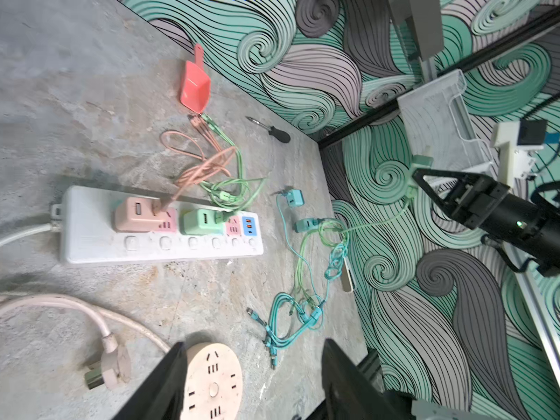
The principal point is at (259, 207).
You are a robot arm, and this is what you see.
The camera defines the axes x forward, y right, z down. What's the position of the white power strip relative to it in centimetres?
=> (24.5, -16.8, 2.9)
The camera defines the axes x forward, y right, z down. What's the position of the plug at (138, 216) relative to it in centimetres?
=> (24.1, -12.0, 0.0)
